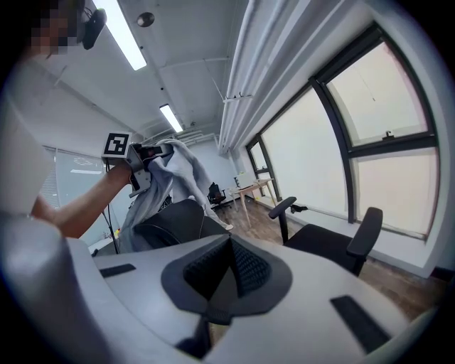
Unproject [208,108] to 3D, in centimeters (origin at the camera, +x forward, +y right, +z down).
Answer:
(285.5, -63.9, -224.1)

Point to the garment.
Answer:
(175, 170)

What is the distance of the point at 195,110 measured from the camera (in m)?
2.77

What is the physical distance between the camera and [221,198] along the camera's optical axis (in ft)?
11.39

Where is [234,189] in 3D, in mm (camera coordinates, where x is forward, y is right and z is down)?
(2283, 99, 160)

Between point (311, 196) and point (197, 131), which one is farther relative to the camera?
point (197, 131)

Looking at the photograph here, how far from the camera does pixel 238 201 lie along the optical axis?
3.98 metres

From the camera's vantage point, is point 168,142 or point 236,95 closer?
point 168,142

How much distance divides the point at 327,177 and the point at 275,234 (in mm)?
1063

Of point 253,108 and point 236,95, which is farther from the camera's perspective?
point 253,108

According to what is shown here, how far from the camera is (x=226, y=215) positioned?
2902 mm

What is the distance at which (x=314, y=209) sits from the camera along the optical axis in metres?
1.43

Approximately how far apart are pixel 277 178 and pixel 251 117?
4.617 ft

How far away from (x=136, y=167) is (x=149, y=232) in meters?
0.14

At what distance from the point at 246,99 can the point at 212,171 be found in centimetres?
296.0

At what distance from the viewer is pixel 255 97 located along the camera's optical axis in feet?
4.29

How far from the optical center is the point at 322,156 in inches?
41.77

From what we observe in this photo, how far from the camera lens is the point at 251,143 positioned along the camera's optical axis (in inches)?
109.44
